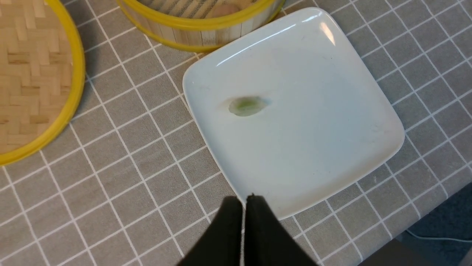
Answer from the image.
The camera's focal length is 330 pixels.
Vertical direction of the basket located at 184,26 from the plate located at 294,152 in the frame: up
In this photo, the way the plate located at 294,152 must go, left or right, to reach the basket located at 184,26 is left.
